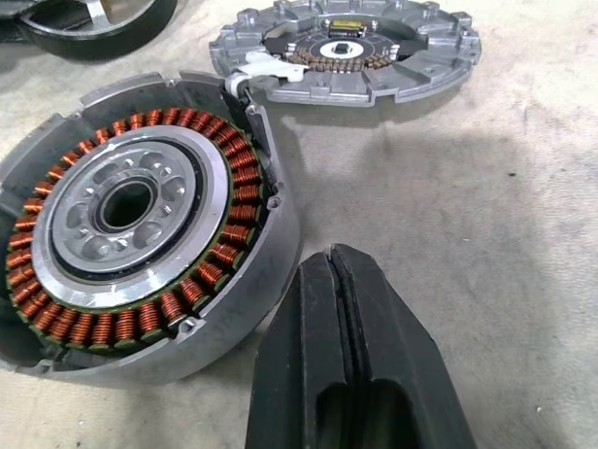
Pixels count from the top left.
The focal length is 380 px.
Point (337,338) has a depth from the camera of 62 mm.
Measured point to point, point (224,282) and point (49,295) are 47 mm apart.
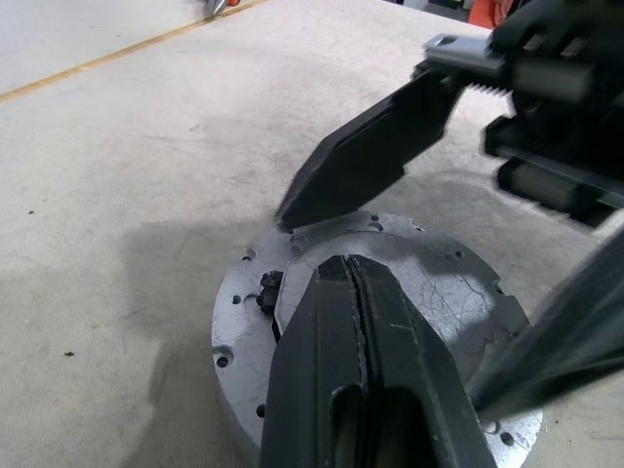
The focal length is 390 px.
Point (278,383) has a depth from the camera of 60 mm.
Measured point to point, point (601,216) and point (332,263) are 72 mm apart.
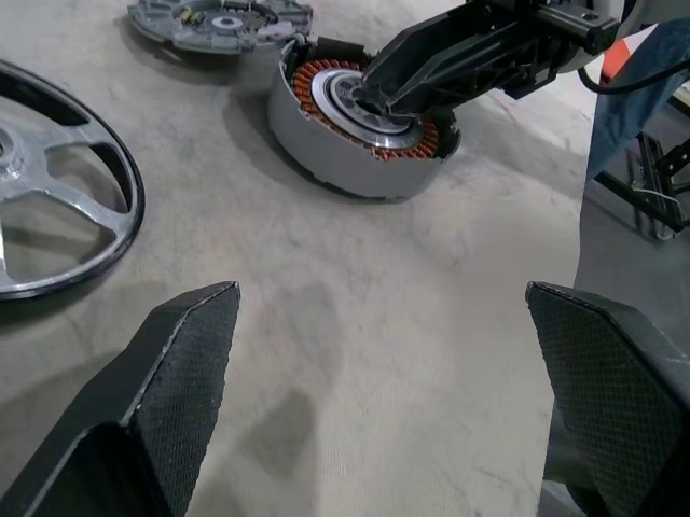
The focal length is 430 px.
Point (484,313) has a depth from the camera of 193 mm.
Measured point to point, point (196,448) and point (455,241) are 169 mm apart.
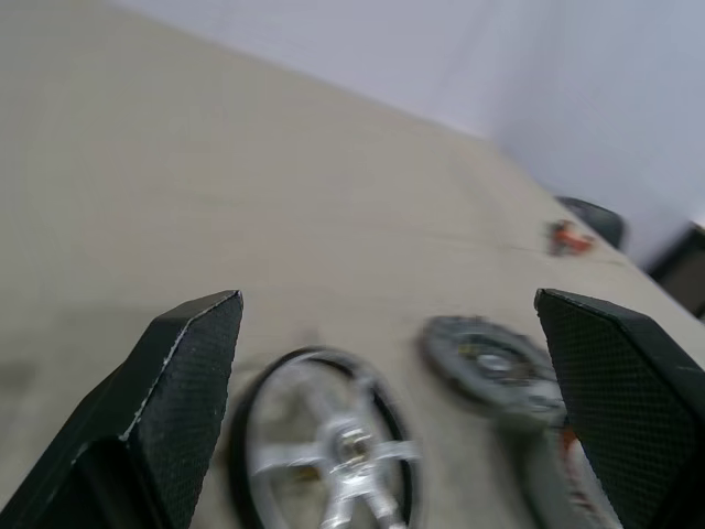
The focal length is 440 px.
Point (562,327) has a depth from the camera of 92 mm.
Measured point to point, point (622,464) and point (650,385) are 16 mm apart.
